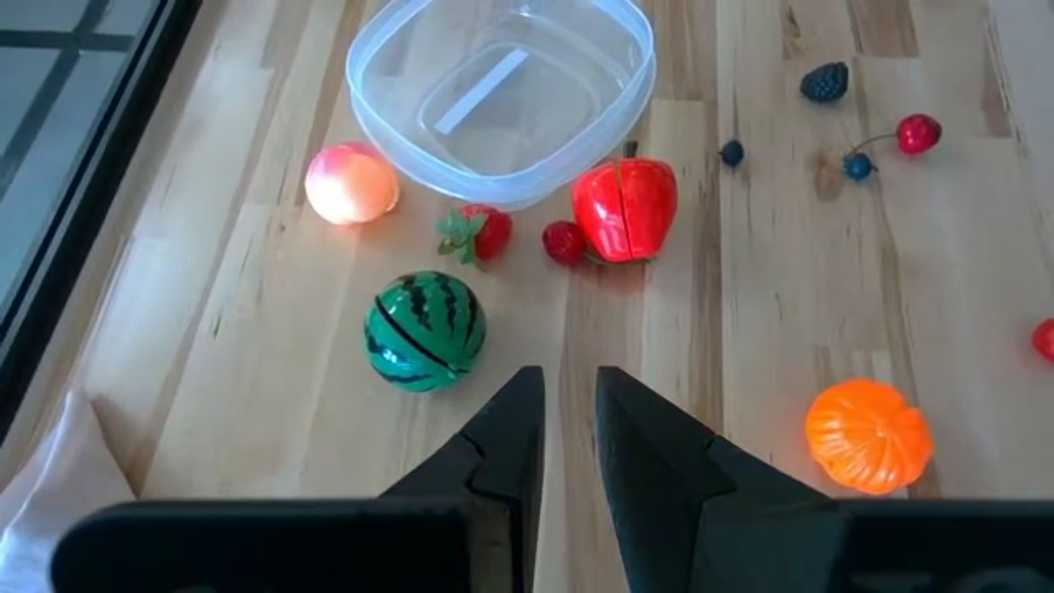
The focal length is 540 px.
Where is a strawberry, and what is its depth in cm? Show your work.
Position in the image: (478, 224)
Edge pixels: (442, 233), (509, 233)
Apparent span = 509 - 442 = 67 px
Actual span ≈ 3.9 cm
Distance = focal length * actual span / apparent span = 540 * 3.9 / 67 = 31.4 cm
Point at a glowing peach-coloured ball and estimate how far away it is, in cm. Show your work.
Position in the image: (353, 180)
Edge pixels: (305, 182), (397, 182)
Apparent span = 397 - 305 = 92 px
Actual span ≈ 5.3 cm
Distance = focal length * actual span / apparent span = 540 * 5.3 / 92 = 31.1 cm
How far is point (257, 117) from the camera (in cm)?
38.0
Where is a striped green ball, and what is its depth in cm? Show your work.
Position in the image: (425, 320)
Edge pixels: (364, 331), (485, 331)
Apparent span = 485 - 364 = 121 px
Actual span ≈ 5.8 cm
Distance = focal length * actual span / apparent span = 540 * 5.8 / 121 = 25.9 cm
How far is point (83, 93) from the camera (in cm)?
158.5
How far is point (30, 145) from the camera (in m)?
1.52
